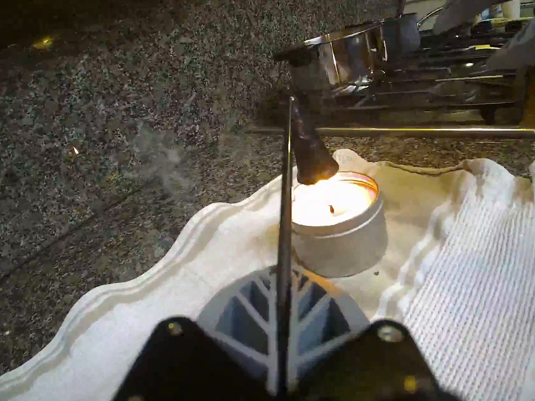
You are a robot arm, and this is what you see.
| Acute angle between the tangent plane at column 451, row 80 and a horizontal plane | 2° |
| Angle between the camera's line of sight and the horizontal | 29° |
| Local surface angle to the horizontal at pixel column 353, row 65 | 85° |
